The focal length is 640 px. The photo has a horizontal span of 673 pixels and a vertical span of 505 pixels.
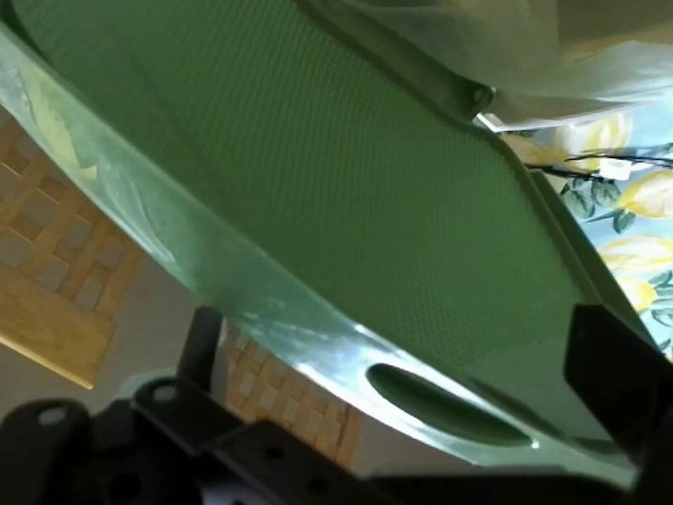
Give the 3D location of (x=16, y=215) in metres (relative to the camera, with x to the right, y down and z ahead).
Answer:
(-0.401, -0.046, 0.767)

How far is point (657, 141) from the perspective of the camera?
0.576 m

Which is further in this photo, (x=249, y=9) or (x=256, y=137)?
(x=249, y=9)

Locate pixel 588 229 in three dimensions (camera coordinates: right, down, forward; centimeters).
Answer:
(25.5, -2.3, 67.7)

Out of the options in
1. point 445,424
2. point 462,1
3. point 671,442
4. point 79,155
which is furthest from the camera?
point 462,1

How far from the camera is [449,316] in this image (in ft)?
0.692

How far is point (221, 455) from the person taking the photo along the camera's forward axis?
0.295ft

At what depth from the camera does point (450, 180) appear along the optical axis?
27.1 cm

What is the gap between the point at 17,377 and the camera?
3.863ft

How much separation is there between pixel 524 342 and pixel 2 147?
2.425 ft

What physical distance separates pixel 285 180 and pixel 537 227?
14.7 cm

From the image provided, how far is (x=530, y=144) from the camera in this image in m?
0.605

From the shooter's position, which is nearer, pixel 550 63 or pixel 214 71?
pixel 214 71

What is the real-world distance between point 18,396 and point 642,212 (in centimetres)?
108.7

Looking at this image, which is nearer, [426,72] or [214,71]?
[214,71]

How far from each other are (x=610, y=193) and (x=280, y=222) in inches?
20.62

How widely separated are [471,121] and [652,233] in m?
0.438

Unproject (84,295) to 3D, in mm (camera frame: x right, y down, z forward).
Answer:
(-330, 57, 811)

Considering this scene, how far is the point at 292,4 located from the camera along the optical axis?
0.261m

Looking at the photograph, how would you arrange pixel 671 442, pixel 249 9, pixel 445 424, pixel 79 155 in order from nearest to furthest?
1. pixel 671 442
2. pixel 79 155
3. pixel 445 424
4. pixel 249 9

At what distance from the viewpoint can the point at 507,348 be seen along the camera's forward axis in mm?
219

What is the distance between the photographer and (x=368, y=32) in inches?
10.87

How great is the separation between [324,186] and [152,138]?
0.064m
